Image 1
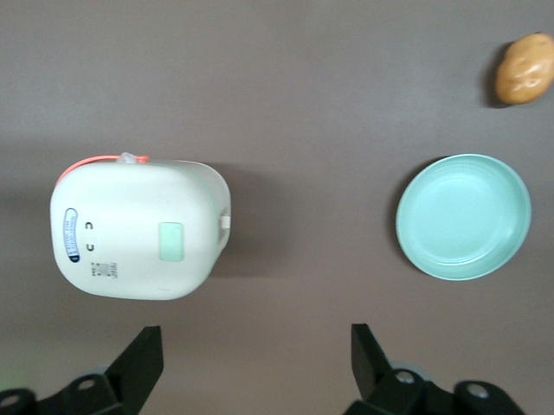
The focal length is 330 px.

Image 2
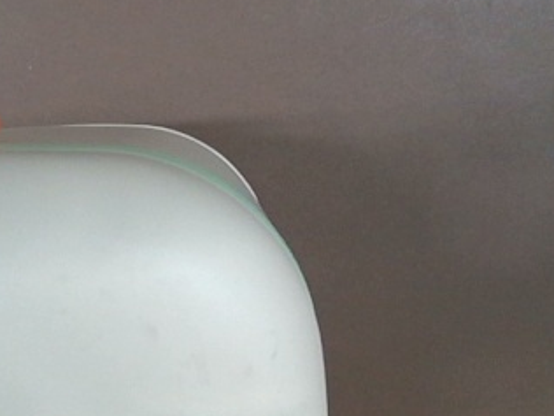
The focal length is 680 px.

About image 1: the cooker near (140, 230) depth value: 36.6cm
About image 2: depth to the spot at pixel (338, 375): 34.9cm
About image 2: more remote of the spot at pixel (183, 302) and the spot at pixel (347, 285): the spot at pixel (347, 285)
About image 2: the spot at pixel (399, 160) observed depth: 33.1cm
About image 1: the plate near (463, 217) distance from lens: 51.8cm
